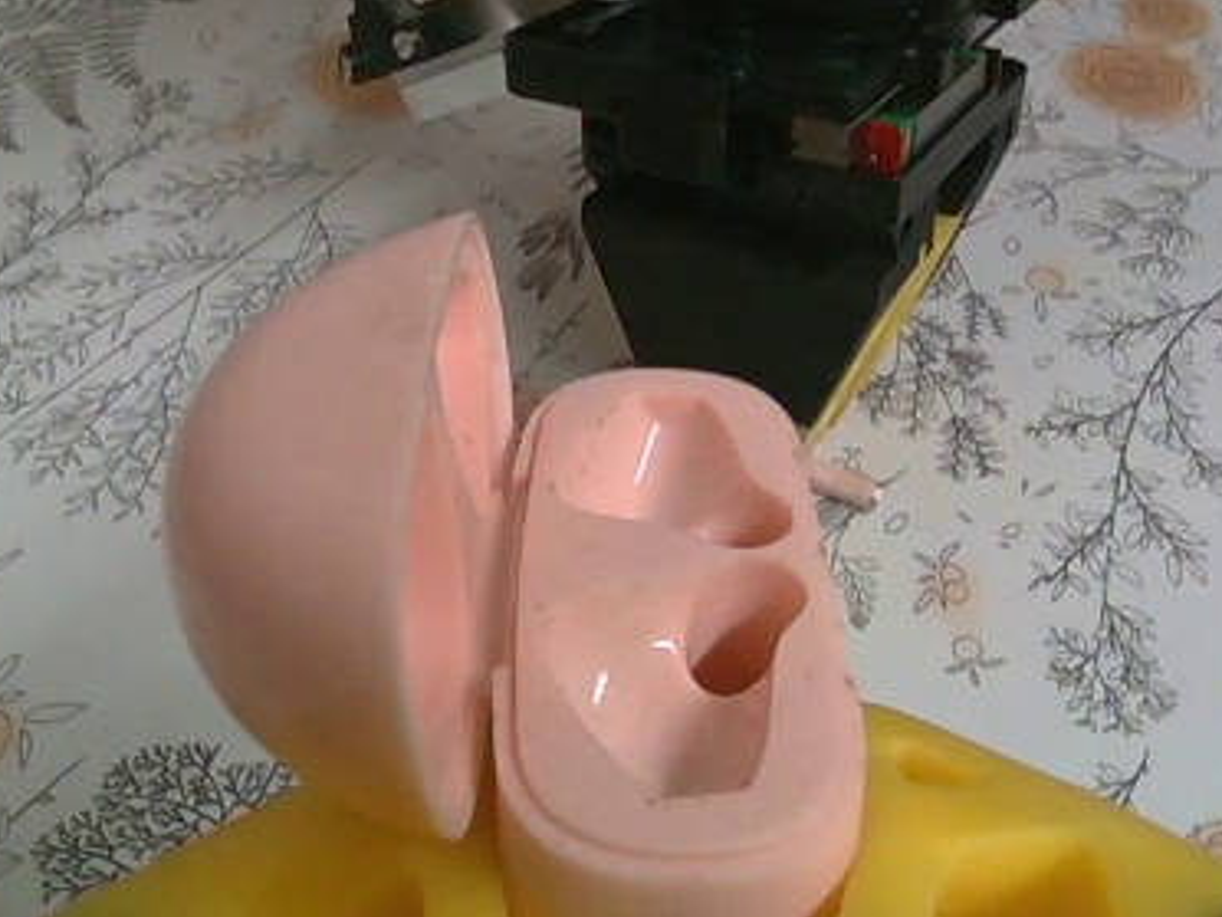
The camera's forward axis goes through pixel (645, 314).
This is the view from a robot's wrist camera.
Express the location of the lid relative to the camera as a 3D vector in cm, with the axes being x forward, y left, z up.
(6.3, 1.5, -0.8)
